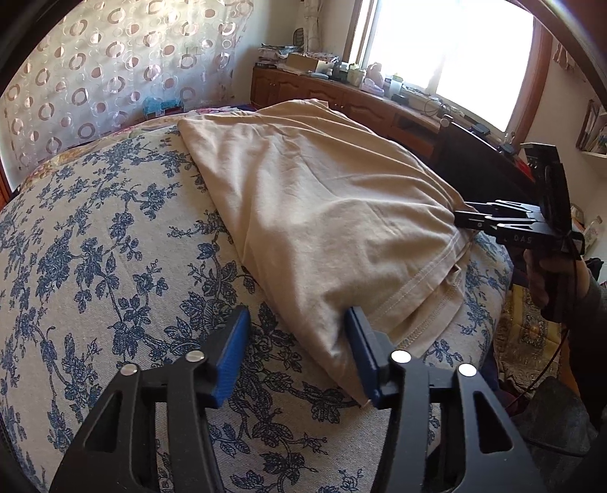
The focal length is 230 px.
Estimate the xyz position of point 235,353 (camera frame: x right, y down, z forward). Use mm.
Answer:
(-25, 40, 87)

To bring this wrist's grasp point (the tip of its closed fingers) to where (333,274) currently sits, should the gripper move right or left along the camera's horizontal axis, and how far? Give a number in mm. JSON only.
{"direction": "right", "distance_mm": 19}

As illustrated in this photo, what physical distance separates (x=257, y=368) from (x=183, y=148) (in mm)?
259

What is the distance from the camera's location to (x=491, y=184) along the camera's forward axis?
1.733 ft

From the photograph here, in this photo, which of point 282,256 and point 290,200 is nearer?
point 282,256

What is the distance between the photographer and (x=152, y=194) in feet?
0.587

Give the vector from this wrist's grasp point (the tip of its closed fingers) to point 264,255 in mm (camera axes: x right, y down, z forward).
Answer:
(-19, -35, 4)

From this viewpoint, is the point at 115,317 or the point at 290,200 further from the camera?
the point at 290,200

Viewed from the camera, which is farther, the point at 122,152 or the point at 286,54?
the point at 286,54

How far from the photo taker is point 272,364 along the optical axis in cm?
11.1

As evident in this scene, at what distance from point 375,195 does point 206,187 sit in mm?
148

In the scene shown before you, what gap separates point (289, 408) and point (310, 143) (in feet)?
0.809

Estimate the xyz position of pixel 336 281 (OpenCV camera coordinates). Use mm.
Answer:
(20, 13, 120)

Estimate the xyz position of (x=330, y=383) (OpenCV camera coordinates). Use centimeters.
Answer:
(1.7, 6.7, 10.8)

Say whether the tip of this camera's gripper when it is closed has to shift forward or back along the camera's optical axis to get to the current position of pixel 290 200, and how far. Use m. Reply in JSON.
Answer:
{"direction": "forward", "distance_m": 0.038}

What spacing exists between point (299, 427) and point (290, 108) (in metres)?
0.378

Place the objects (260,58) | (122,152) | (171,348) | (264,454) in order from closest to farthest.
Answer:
(264,454), (171,348), (122,152), (260,58)

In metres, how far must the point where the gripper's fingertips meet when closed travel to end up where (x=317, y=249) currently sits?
0.040

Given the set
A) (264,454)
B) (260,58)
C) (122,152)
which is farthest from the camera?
(260,58)

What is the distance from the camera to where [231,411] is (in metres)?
0.091

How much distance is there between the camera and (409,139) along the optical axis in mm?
1079

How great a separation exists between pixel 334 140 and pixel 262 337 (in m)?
0.216

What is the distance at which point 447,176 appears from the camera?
25.82 inches

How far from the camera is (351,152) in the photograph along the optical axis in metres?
0.228

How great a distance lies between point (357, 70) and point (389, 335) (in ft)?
6.070

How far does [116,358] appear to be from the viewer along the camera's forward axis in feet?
0.298

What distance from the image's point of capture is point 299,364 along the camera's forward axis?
11.3 centimetres
